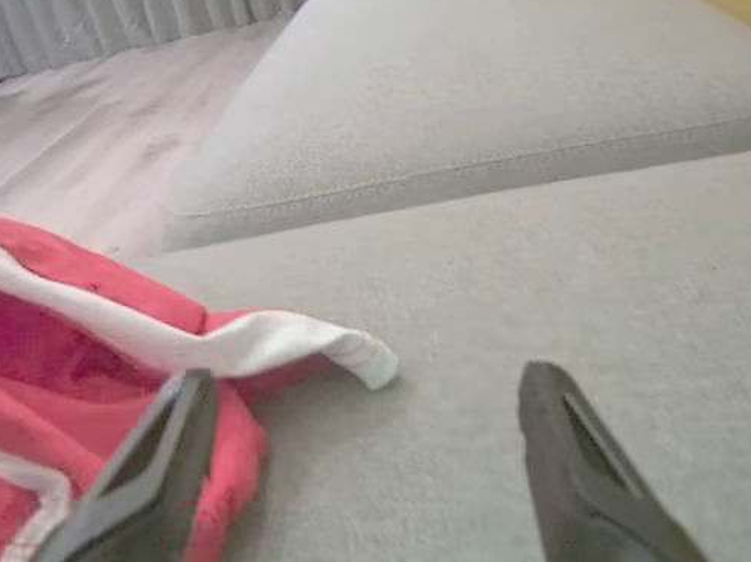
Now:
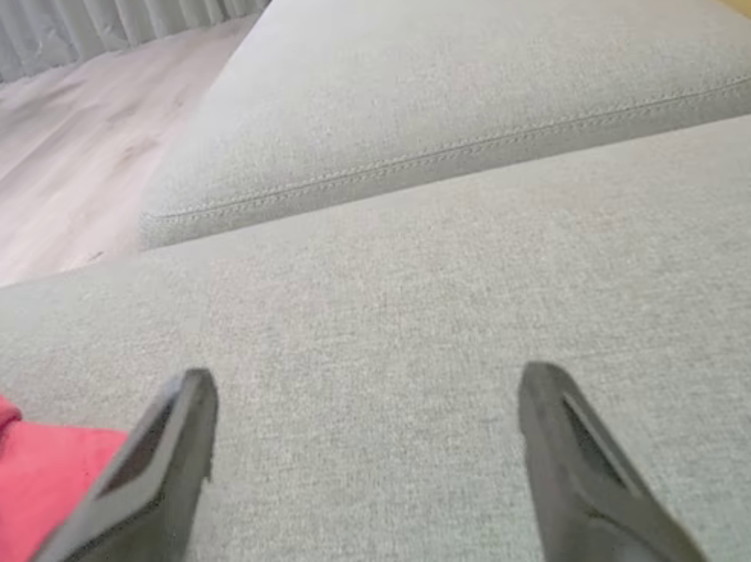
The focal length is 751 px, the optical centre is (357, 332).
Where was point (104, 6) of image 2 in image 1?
[132, 4]
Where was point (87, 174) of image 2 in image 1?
[107, 169]
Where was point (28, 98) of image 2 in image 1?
[52, 90]
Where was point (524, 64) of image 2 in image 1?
[556, 84]
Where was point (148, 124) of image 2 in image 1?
[170, 122]
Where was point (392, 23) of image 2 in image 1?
[423, 36]
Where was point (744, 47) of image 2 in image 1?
out of view
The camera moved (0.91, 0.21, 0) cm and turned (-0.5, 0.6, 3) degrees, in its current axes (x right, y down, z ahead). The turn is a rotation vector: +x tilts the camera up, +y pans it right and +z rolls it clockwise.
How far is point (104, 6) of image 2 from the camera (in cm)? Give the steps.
Same point in image 1: (132, 4)
Lens distortion: small
Corrected for the turn = (132, 4) rotated by (0.5, -0.6, -3) degrees = (105, 8)
Disparity in y = 8 − 6 = 2 px, too small to triangulate
Depth by eye ≈ 354.3 cm
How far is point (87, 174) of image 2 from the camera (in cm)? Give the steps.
Same point in image 1: (107, 169)
Lens distortion: small
Corrected for the turn = (107, 169) rotated by (0.5, -0.6, -3) degrees = (89, 175)
Disparity in x = 89 − 87 = 2 px, too small to triangulate
Depth by eye ≈ 196.6 cm
